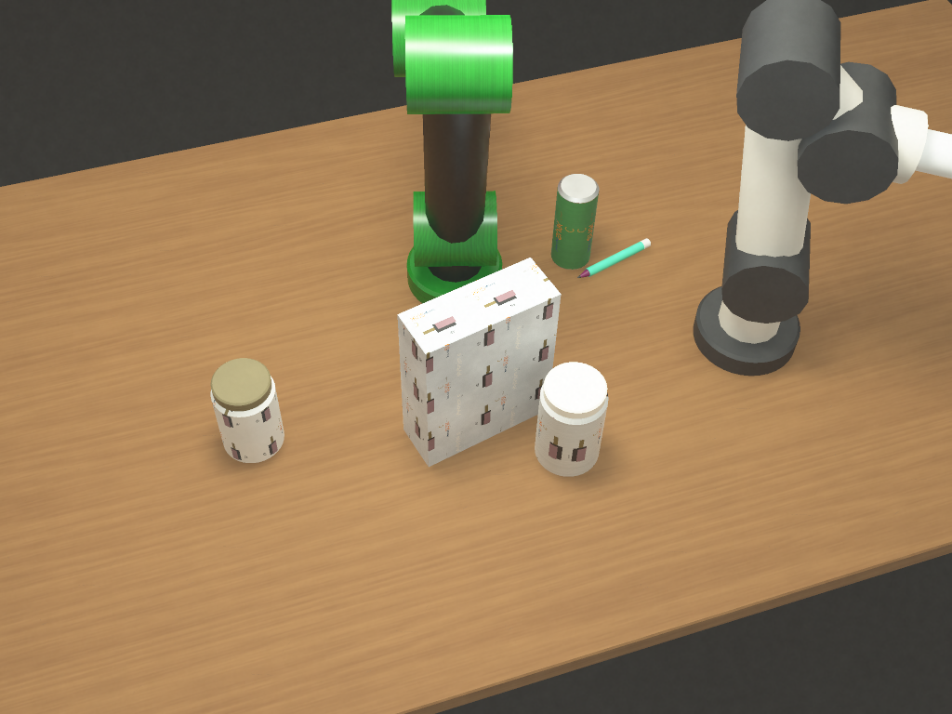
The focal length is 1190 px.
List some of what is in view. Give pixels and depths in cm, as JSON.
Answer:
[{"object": "jar", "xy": [247, 410], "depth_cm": 132.7}, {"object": "marker", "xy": [615, 258], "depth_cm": 160.9}]

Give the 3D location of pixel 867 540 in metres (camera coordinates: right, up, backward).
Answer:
(0.448, -0.210, -1.362)

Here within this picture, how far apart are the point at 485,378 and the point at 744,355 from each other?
354 millimetres

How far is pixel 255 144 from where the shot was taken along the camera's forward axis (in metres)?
1.75

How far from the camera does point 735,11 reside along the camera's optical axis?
3.39m

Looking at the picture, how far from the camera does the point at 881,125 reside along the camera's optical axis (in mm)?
1197

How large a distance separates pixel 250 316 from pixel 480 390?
371 millimetres

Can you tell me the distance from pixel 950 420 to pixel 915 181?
16.74 inches

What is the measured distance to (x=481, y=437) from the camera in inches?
56.20

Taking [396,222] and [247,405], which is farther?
[396,222]

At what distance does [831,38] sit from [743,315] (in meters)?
0.37

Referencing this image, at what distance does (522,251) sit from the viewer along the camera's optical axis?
5.345 feet

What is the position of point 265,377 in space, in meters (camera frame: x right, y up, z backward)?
(-0.237, -0.024, -1.339)

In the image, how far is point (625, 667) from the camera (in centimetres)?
217.6

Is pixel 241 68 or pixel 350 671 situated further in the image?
pixel 241 68

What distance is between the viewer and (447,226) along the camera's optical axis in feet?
4.72

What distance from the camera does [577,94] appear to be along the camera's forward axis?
1.83 metres

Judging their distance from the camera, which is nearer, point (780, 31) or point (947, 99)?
point (780, 31)
